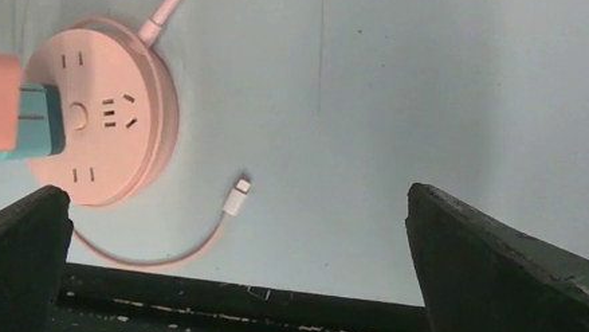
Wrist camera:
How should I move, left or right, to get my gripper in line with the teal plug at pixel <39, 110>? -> Left.
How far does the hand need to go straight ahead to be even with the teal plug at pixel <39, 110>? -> About 13.1 centimetres.
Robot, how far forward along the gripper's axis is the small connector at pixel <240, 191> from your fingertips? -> About 9.5 centimetres.
